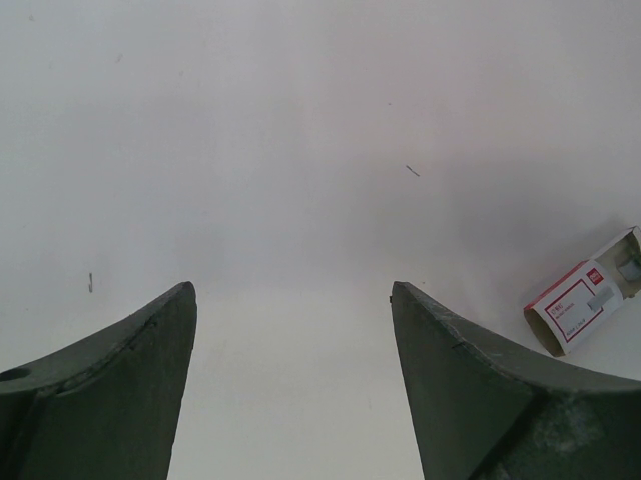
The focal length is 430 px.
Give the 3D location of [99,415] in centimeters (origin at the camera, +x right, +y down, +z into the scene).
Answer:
(-3.9, 3.1, 7.4)

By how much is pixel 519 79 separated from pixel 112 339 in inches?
15.47

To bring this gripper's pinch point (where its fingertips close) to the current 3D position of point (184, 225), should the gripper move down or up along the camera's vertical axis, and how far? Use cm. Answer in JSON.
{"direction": "up", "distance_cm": 2.8}

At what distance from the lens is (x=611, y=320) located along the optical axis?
32.0 cm

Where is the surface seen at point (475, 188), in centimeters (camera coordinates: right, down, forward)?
(11.7, -3.9, 33.4)

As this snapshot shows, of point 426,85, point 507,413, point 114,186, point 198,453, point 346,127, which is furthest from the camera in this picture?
point 426,85

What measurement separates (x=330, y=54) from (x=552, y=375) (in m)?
0.328

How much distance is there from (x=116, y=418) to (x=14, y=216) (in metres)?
0.244

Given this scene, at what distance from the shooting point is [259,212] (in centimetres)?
29.6

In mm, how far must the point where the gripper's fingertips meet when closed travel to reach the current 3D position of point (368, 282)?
151

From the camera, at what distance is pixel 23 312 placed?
0.811ft

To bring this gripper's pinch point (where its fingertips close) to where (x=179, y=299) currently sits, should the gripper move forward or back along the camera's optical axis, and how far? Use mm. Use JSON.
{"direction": "back", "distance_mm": 24}

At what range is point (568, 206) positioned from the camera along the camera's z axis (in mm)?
346

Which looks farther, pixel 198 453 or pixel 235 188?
pixel 235 188

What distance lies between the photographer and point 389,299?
0.962 feet

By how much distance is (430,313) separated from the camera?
11.2 cm

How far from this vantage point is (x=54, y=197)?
272 mm

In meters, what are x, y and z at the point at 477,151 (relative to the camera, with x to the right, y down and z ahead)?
(0.123, -0.070, 0.346)

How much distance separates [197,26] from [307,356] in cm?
26.5

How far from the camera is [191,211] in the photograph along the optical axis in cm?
28.6

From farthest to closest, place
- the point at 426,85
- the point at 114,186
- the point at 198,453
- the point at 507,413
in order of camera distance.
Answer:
the point at 426,85 > the point at 114,186 > the point at 198,453 > the point at 507,413

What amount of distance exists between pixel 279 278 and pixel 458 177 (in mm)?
159

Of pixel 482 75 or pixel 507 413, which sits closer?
pixel 507 413

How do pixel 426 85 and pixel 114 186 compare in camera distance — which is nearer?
pixel 114 186

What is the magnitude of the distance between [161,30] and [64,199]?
6.02 inches

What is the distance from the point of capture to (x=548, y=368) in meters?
0.078

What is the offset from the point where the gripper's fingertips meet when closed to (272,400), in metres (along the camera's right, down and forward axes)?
(-0.020, 0.079, 0.110)
